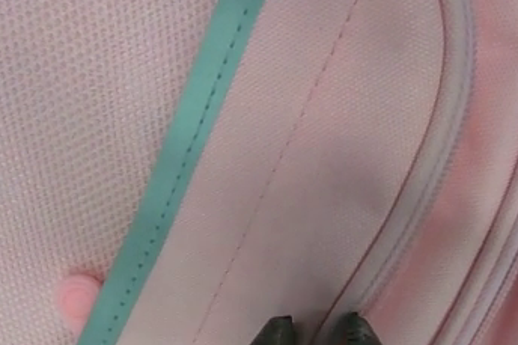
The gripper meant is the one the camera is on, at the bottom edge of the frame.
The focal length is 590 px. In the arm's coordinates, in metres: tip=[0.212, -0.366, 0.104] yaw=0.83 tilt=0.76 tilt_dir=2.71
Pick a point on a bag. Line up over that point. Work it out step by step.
Bag: at (134, 128)
Where the gripper would land: (318, 332)
Error right in the picture ≈ -0.042 m
Error up in the picture ≈ 0.050 m
Picture right, in the arm's axes = (cos(yaw), sin(yaw)) = (cos(0.83), sin(0.83)) = (0.675, 0.738)
Picture up, in the arm's axes = (-sin(yaw), cos(yaw)) = (-0.738, 0.675)
Move = error right × picture right + error up × picture up = -0.042 × (0.675, 0.738) + 0.050 × (-0.738, 0.675) = (-0.065, 0.003) m
New position = tip + move = (0.212, -0.366) + (-0.065, 0.003) = (0.147, -0.363) m
Length of the move = √((-0.065)² + 0.003²) = 0.065 m
Already lined up (within 0.02 m)? 0.065 ≥ 0.02, so no
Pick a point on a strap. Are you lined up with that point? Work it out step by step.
Strap: at (202, 86)
Where the gripper would land: (318, 332)
Error right in the picture ≈ -0.024 m
Error up in the picture ≈ 0.059 m
Picture right, in the arm's axes = (cos(yaw), sin(yaw)) = (cos(0.83), sin(0.83)) = (0.675, 0.738)
Picture up, in the arm's axes = (-sin(yaw), cos(yaw)) = (-0.738, 0.675)
Move = error right × picture right + error up × picture up = -0.024 × (0.675, 0.738) + 0.059 × (-0.738, 0.675) = (-0.060, 0.022) m
New position = tip + move = (0.212, -0.366) + (-0.060, 0.022) = (0.152, -0.344) m
Length of the move = √((-0.060)² + 0.022²) = 0.064 m
Lined up (within 0.02 m)? 0.064 ≥ 0.02, so no
